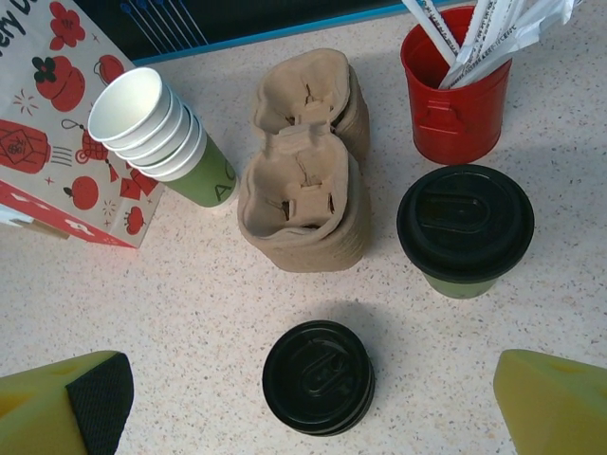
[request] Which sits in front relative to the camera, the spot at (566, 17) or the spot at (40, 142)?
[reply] spot at (566, 17)
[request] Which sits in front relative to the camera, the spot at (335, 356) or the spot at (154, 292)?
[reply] spot at (335, 356)
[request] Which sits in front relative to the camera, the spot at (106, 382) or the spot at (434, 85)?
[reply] spot at (106, 382)
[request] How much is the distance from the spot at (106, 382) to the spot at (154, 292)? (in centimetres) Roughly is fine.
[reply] 41
